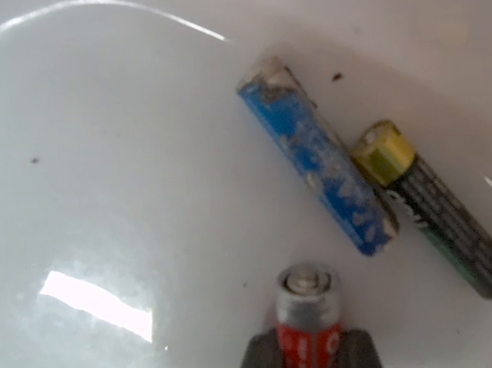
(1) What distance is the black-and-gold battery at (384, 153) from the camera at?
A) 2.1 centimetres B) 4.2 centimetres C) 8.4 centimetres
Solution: C
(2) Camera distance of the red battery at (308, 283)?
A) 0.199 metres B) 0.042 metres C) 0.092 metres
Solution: C
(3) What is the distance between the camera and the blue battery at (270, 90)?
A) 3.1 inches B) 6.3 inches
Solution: A
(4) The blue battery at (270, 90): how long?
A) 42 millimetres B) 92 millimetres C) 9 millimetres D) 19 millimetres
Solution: A
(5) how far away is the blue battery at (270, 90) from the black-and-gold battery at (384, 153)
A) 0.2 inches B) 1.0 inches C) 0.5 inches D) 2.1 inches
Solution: B
